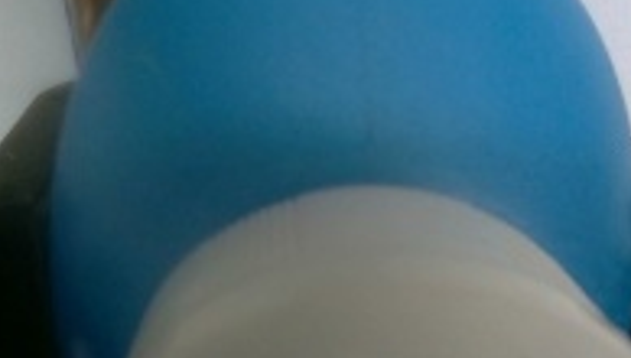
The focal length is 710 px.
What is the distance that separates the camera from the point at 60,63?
0.353 m

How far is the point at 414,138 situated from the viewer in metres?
0.076

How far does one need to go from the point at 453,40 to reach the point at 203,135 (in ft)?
0.099

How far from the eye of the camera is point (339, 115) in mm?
75

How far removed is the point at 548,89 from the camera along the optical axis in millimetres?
84

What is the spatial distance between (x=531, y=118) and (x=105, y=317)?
5.3 centimetres

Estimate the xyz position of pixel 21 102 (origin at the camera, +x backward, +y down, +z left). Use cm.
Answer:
(-35.8, -4.0, 15.7)

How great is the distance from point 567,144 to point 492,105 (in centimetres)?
1.1

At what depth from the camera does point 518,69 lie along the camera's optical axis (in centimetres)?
8.2

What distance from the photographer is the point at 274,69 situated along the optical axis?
76mm

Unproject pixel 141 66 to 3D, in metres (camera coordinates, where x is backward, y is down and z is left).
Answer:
(-0.080, -0.013, 0.020)

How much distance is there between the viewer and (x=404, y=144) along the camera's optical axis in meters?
0.076

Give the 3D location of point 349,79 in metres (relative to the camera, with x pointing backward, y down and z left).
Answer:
(-0.076, -0.011, -0.004)

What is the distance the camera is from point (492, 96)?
0.262 ft

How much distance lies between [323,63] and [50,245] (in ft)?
0.132

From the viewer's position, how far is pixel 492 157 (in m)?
0.078
